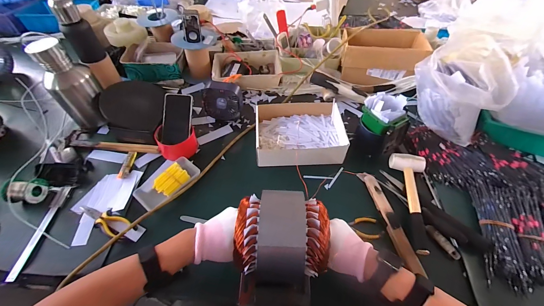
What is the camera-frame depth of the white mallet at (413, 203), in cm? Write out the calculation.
Edges: (412, 154), (415, 251)
Physical span across the view: about 23.6 cm
Span in the image = sqrt((415 - 412)^2 + (251 - 154)^2) = 97 px
Focal length: about 240 px
Depth = focal length * physical span / span in the image = 240 * 23.6 / 97 = 58.4 cm
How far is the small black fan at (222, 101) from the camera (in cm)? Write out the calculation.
Edges: (202, 100), (243, 100)
Physical span across the view: about 12.9 cm
Span in the image = 243 - 202 = 41 px
Depth = focal length * physical span / span in the image = 240 * 12.9 / 41 = 75.5 cm
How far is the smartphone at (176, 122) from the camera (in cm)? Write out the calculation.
Edges: (178, 94), (174, 144)
Physical span across the view: about 14.1 cm
Span in the image = sqrt((178 - 174)^2 + (144 - 94)^2) = 50 px
Depth = focal length * physical span / span in the image = 240 * 14.1 / 50 = 67.7 cm
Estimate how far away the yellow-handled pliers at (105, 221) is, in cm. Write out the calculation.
Edges: (80, 208), (136, 237)
Physical span across the view: about 14.7 cm
Span in the image = sqrt((136 - 80)^2 + (237 - 208)^2) = 63 px
Depth = focal length * physical span / span in the image = 240 * 14.7 / 63 = 56.0 cm
